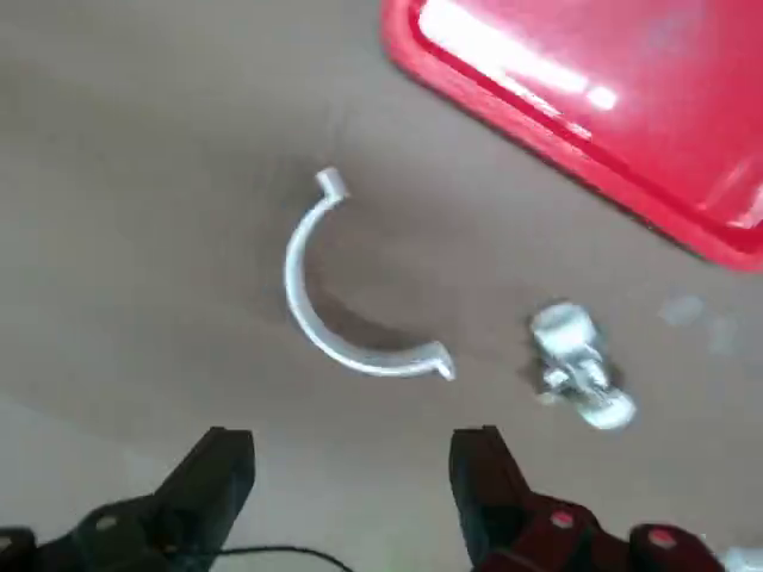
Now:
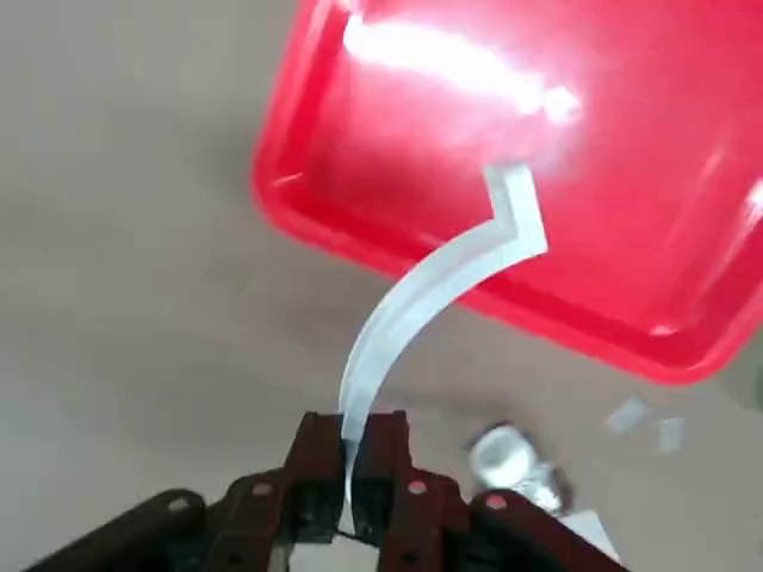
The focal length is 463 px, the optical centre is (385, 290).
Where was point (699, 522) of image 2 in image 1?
[729, 429]
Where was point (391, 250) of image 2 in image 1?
[501, 97]
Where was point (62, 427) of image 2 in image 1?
[142, 250]
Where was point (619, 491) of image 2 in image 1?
[660, 387]
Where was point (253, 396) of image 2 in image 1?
[332, 241]
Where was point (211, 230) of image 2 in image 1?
[327, 61]
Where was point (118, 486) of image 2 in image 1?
[183, 320]
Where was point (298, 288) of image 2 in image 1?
[398, 133]
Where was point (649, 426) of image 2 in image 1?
[703, 322]
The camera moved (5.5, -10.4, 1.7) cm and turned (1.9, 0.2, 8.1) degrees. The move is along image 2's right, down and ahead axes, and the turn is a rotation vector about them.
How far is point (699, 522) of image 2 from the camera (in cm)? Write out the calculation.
Match in image 1: (729, 429)
Lens distortion: small
With the camera's turn undone = (729, 429) rotated by (-1.9, -0.2, -8.1) degrees = (747, 395)
Disparity in y = 395 - 522 = -127 px
Pixels from centre = 395 - 290 = 105 px
Depth = (focal length * move down - pixels from centre * move ahead) / disparity = (463 * (-10.4) - 105 * 1.7) / (-127) = (-4815.2 - 178.5) / (-127) = -4993.7 / (-127) = 39.3 cm
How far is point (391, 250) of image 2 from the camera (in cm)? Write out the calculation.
Match in image 1: (501, 97)
Lens distortion: small
With the camera's turn undone = (501, 97) rotated by (-1.9, -0.2, -8.1) degrees = (471, 101)
Disparity in y = 101 - 250 = -149 px
Pixels from centre = 101 - 290 = -189 px
Depth = (focal length * move down - pixels from centre * move ahead) / disparity = (463 * (-10.4) - (-189) * 1.7) / (-149) = (-4815.2 - (-321.3)) / (-149) = -4493.9 / (-149) = 30.2 cm
